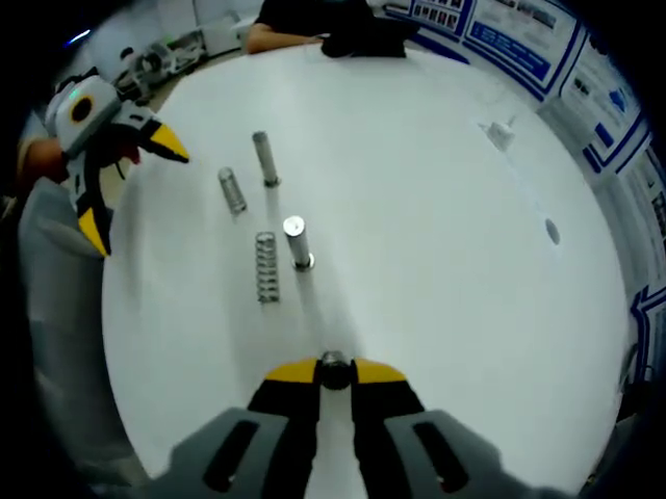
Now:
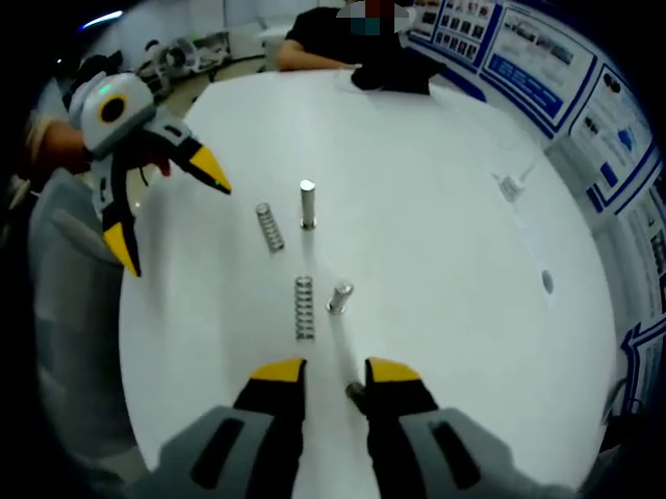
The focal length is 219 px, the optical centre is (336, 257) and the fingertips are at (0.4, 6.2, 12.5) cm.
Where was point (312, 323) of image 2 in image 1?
[276, 283]
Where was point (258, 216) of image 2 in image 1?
[221, 183]
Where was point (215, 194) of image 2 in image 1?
[183, 172]
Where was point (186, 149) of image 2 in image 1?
[148, 130]
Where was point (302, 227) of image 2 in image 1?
[265, 185]
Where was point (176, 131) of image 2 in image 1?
[139, 117]
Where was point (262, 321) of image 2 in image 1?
[225, 287]
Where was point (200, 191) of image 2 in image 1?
[170, 173]
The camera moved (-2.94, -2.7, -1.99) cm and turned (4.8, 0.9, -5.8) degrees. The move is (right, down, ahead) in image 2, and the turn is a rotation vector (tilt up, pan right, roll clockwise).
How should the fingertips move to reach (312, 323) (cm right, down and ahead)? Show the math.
In image 1: (276, 283)
Lens distortion: small
Corrected for the turn = (276, 283) rotated by (-4.8, -0.9, 5.8) degrees = (268, 295)
Parallax in x = 268 - 312 = -44 px
Pixels from centre = 268 - 336 = -68 px
Depth = (focal length * move right - pixels from centre * move ahead) / parallax = (219 * (-2.94) - (-68) * (-1.99)) / (-44) = (-643.86 - 135.32) / (-44) = -779.18 / (-44) = 17.7 cm
Right of the camera ~ -2.0 cm
Down from the camera ~ 5.6 cm
From the fingertips = (right, down, depth) - fingertips = (-2.0, 5.6, 17.7) - (0.4, 6.2, 12.5) = (-2.4, -0.6, 5.2) cm
Between the fingers? no
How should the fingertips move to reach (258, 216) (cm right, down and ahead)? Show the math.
In image 1: (221, 183)
Lens distortion: too large to triangulate
Depth ~ 21.2 cm
Right of the camera ~ -8.0 cm
Down from the camera ~ -4.1 cm
From the fingertips = (right, down, depth) - fingertips = (-8.0, -4.1, 21.2) - (0.4, 6.2, 12.5) = (-8.4, -10.3, 8.7) cm
Between the fingers? no
